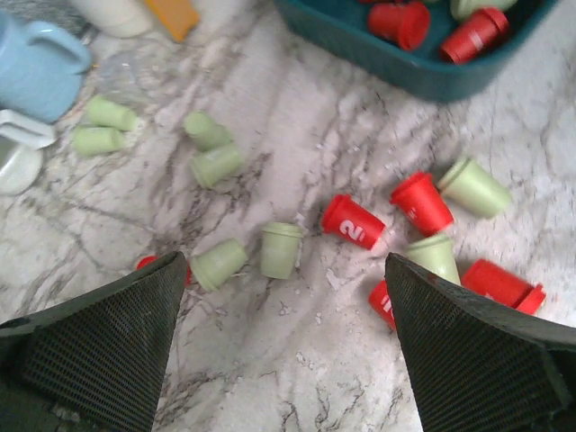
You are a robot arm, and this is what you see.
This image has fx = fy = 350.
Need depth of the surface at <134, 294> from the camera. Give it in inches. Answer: 4.0 inches.
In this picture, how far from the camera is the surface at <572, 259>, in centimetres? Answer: 24.0 centimetres.
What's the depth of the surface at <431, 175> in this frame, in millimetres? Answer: 258 millimetres.
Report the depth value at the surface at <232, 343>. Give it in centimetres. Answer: 29.7 centimetres.
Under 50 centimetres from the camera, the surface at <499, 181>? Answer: Yes.
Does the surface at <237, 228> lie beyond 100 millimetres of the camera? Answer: Yes.
